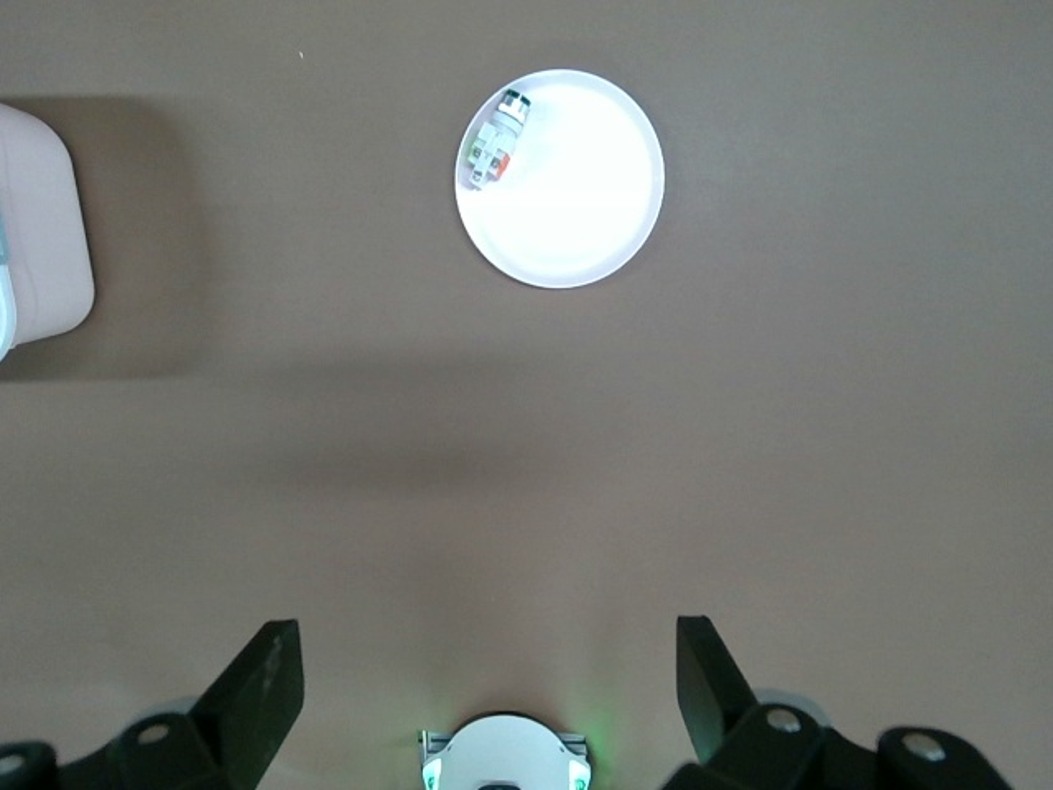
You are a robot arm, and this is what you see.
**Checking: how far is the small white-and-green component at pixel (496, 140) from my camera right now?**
~54.0 centimeters.

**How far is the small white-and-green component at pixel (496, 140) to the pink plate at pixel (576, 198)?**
~8.9 centimeters.

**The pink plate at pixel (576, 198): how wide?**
~18.7 centimeters.

